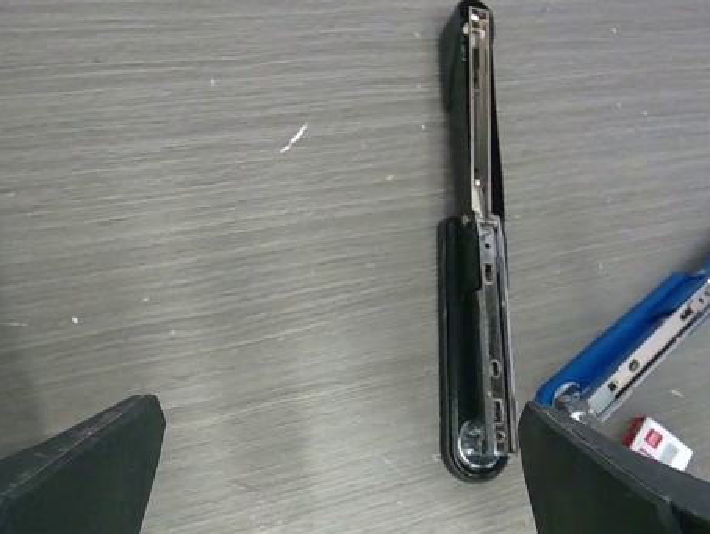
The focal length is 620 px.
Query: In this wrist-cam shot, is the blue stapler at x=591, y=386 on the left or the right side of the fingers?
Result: From what I can see, right.
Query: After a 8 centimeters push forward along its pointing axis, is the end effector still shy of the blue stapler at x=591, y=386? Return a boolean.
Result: true
